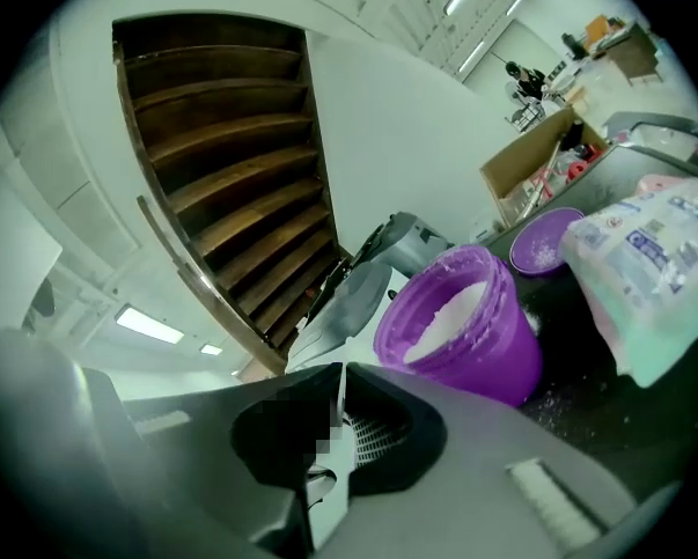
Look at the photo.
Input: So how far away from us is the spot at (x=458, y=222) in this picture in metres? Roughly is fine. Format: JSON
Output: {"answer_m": 1.2}
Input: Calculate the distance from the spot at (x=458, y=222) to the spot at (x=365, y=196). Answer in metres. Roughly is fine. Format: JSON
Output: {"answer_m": 0.8}
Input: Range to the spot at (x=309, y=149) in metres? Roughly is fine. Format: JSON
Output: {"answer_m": 1.2}
